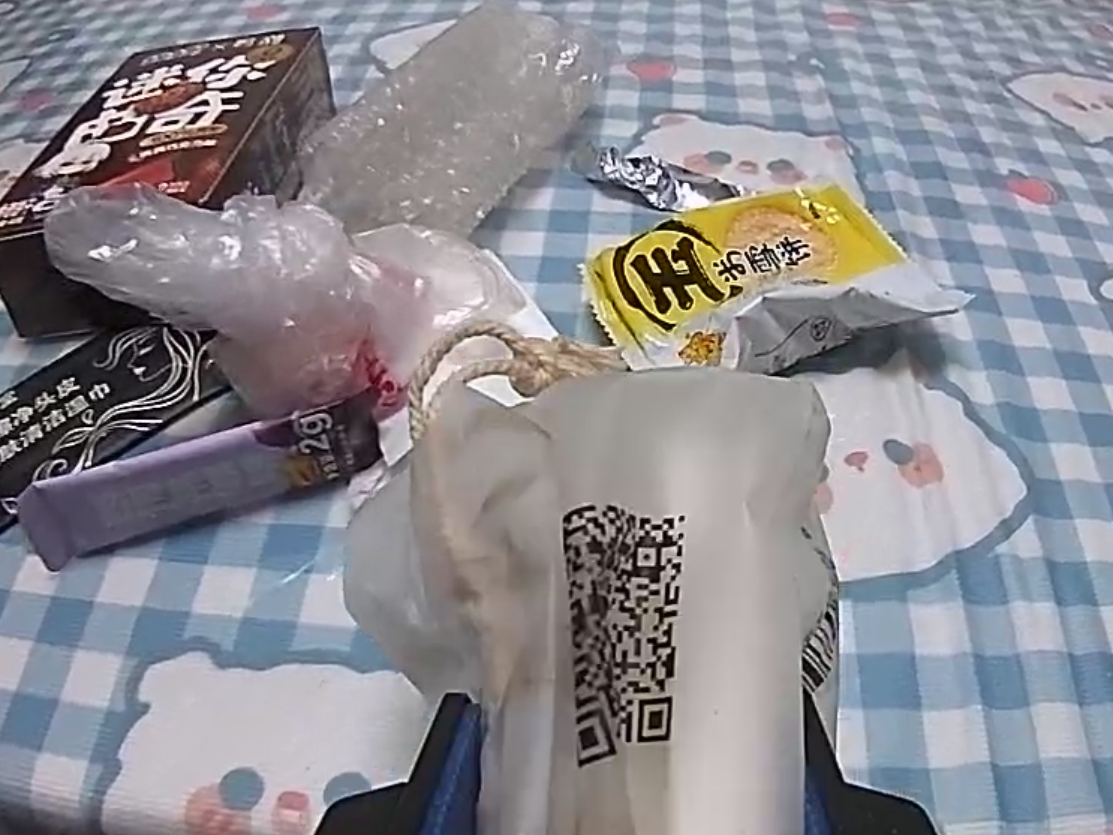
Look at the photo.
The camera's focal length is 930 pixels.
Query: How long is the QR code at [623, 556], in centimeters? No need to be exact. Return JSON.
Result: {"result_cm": 3}
